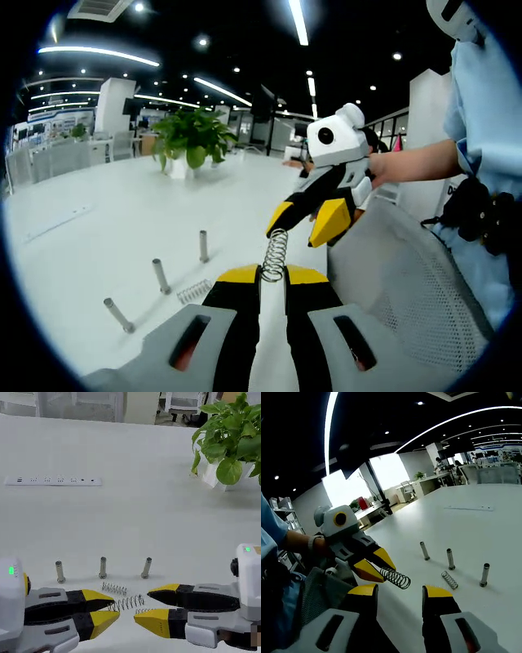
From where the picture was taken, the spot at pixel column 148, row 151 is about 325.5 cm away.
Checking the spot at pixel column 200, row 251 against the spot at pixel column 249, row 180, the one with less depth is the spot at pixel column 200, row 251.
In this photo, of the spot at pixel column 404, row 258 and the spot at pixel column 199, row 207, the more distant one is the spot at pixel column 199, row 207.
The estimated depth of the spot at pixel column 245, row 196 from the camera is 59.1 cm.
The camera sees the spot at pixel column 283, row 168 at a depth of 123.2 cm.
